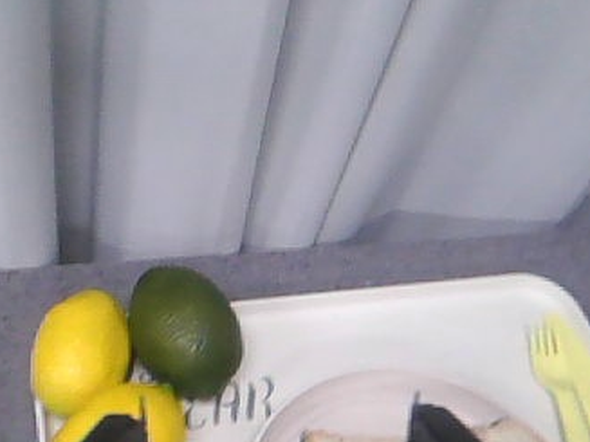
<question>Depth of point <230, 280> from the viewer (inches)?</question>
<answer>around 23.8 inches</answer>
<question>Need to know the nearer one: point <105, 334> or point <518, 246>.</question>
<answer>point <105, 334></answer>
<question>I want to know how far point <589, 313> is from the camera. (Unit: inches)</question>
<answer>around 25.3 inches</answer>
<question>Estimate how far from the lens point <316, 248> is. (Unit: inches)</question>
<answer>around 25.2 inches</answer>
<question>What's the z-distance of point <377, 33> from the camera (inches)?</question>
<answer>around 19.7 inches</answer>
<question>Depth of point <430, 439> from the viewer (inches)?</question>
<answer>around 4.1 inches</answer>
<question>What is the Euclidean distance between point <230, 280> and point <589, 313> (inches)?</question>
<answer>around 10.2 inches</answer>
